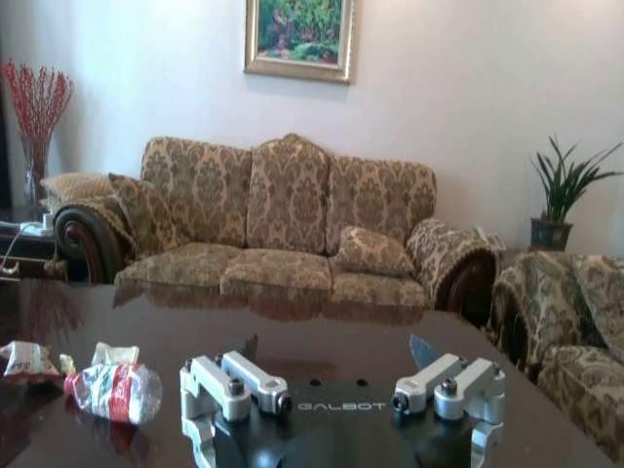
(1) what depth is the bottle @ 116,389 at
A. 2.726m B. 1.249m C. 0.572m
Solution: C. 0.572m
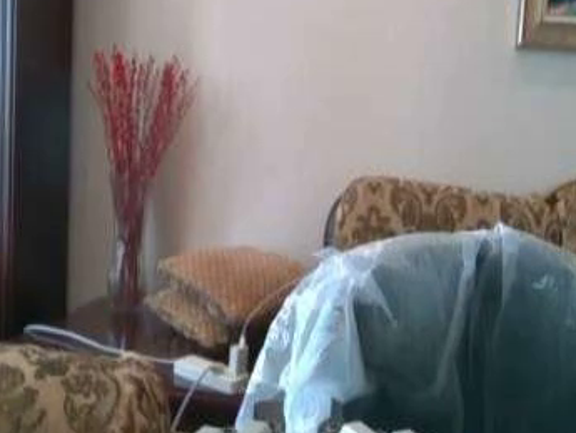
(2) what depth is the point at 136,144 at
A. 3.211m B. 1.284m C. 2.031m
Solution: C. 2.031m
